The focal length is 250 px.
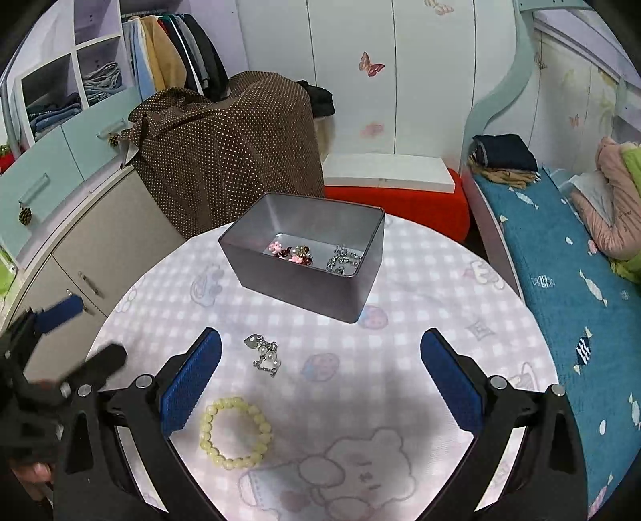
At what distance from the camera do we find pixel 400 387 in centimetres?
17.8

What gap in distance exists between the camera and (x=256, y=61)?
3.080 ft

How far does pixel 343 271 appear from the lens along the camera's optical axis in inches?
10.63

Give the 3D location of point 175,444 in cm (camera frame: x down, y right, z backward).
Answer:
(16.9, -13.3, -15.0)

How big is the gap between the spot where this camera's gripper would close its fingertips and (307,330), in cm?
10.4

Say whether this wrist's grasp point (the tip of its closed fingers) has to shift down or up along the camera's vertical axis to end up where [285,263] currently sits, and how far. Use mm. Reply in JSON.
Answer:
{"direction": "up", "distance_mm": 35}

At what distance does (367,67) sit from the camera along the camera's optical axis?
89.8 centimetres

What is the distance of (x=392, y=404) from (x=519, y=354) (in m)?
0.136

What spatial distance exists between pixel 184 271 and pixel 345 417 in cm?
27.4

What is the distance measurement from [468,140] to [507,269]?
753 mm

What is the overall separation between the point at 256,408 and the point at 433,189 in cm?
107.1

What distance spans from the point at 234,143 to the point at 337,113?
0.790 meters

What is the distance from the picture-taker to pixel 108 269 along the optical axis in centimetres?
58.9

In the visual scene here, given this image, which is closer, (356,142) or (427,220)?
(427,220)

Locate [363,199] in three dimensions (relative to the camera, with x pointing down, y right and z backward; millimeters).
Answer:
(-272, 192, -1068)

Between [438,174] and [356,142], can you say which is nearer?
[438,174]

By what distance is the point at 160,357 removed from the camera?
0.217 meters

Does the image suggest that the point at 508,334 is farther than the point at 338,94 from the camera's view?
No

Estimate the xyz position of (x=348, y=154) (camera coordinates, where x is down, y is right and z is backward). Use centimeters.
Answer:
(-56.7, 15.2, -123.5)

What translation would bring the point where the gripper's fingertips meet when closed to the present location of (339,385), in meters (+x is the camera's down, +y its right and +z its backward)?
(0.067, 0.015, -0.058)

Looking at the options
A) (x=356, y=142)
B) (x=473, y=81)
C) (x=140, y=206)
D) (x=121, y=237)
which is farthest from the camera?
(x=356, y=142)

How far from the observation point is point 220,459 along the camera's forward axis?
0.474ft

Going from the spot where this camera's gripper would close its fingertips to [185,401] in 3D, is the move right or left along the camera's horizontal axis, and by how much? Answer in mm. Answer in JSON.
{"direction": "left", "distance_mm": 50}

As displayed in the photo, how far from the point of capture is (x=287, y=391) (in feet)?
0.618

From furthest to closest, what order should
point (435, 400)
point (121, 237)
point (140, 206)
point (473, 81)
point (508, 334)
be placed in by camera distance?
point (473, 81) → point (140, 206) → point (121, 237) → point (508, 334) → point (435, 400)

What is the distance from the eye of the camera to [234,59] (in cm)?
88.9

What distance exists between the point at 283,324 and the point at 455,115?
4.201ft
